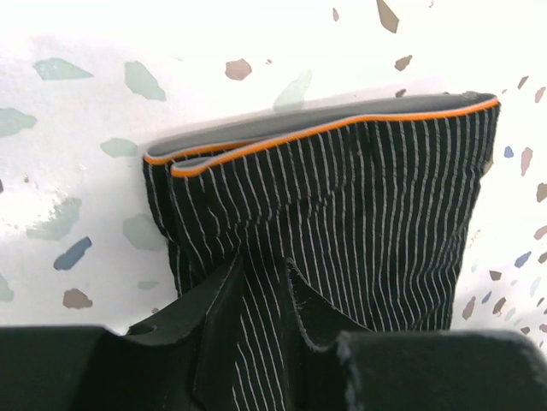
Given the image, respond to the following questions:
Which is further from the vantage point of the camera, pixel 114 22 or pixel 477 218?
pixel 477 218

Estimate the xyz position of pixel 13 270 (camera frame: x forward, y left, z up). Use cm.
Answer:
(11.8, 9.5, -2.2)

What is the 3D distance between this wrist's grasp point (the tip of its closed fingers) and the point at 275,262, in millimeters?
7

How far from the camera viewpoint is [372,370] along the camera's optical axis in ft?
0.105

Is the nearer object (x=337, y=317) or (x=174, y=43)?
(x=337, y=317)

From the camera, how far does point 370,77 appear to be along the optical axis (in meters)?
0.150

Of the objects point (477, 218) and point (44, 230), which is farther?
point (477, 218)

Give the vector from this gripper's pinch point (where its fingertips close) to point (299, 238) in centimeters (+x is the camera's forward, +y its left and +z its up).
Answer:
(0.2, -1.7, 1.1)

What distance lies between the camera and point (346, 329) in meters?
0.073

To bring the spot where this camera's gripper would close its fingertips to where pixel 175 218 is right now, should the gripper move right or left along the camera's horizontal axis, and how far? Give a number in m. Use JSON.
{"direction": "left", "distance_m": 0.030}

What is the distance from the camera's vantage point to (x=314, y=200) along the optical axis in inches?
5.61

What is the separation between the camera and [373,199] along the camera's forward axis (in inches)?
6.18

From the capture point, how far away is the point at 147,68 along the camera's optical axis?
114 millimetres

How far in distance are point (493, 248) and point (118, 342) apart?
266 millimetres

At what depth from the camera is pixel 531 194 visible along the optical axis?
235 millimetres

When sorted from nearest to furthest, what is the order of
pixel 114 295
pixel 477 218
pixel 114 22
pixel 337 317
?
pixel 337 317, pixel 114 22, pixel 114 295, pixel 477 218

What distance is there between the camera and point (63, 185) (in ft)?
0.378

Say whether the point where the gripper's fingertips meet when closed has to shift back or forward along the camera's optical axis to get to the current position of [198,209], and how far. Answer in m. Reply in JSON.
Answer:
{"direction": "back", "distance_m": 0.026}

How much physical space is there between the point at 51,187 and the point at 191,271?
6.0 centimetres

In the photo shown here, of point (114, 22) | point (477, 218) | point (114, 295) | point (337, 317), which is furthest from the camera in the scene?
point (477, 218)

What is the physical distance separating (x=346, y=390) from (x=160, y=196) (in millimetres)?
101

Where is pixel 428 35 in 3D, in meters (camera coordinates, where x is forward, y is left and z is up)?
(0.155, -0.070, 0.081)

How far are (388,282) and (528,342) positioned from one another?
161 mm

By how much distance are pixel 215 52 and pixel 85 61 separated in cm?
4.3

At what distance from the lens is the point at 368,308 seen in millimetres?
190

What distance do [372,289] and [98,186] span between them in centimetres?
14.4

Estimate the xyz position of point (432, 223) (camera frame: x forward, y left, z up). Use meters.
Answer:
(0.175, -0.081, -0.008)
